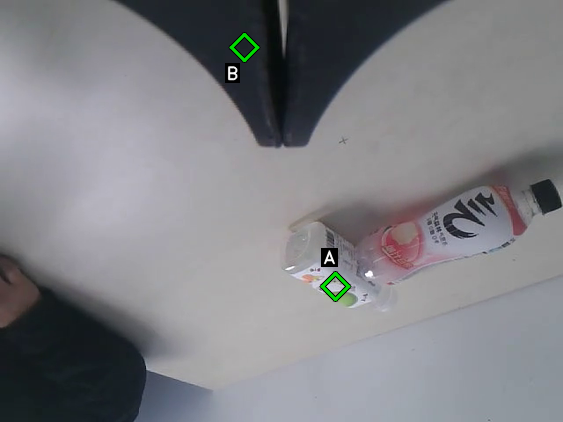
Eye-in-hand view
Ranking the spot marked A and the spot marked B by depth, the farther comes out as the spot marked A.
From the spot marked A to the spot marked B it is 0.458 m.
